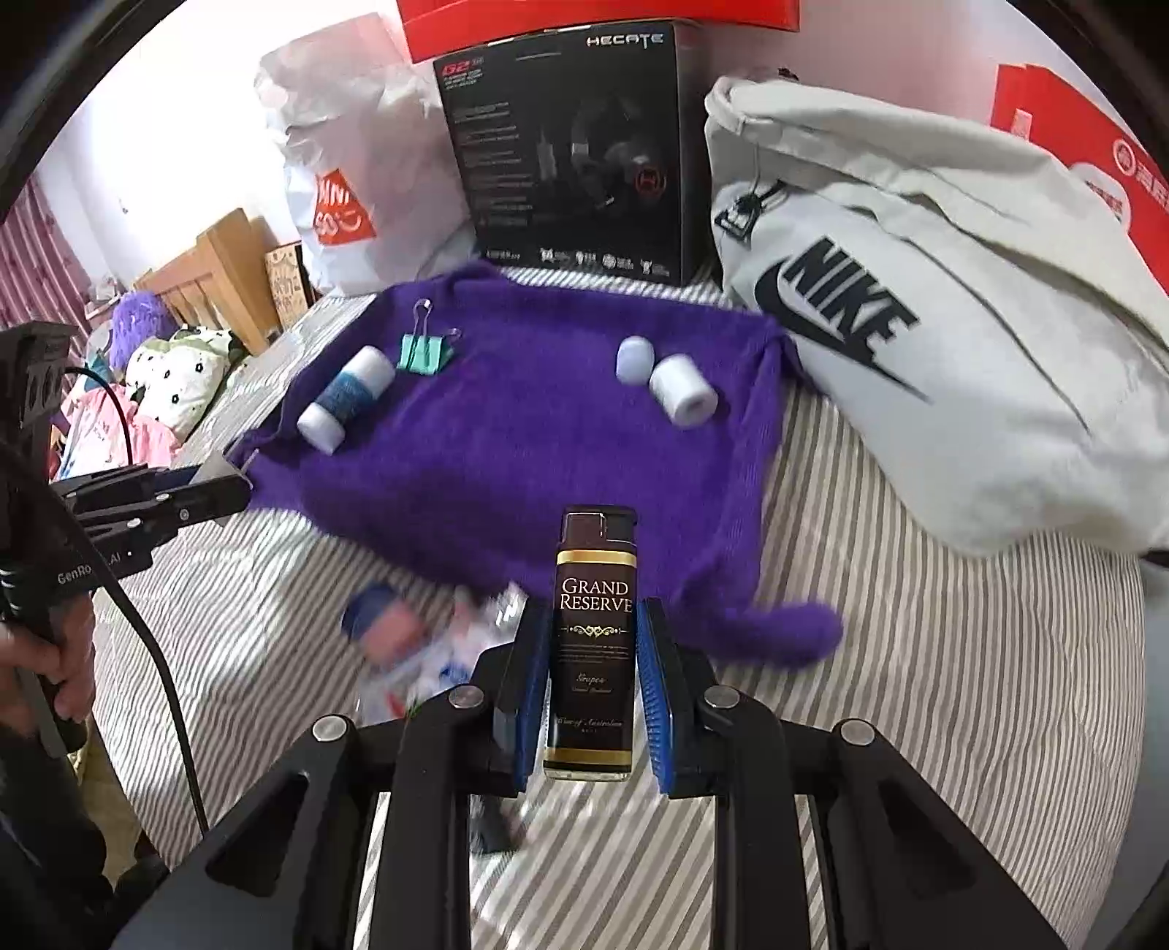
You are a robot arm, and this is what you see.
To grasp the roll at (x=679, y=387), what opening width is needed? Somewhere near 2.8 centimeters.
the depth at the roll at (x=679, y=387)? Its depth is about 24.0 centimeters.
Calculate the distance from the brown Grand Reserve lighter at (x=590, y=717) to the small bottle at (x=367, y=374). About 27.6 centimeters apart.
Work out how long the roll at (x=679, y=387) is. 4.2 centimeters or so.
